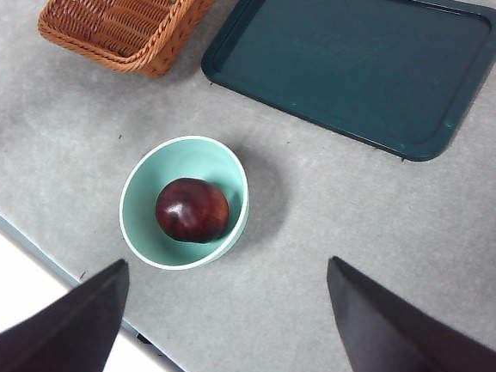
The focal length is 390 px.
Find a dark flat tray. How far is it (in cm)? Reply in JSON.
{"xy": [350, 59], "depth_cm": 38.7}
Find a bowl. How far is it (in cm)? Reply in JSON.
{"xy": [140, 204], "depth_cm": 35.9}
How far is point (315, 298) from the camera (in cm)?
32.3
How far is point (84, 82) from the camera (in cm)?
50.4
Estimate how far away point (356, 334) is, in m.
0.100
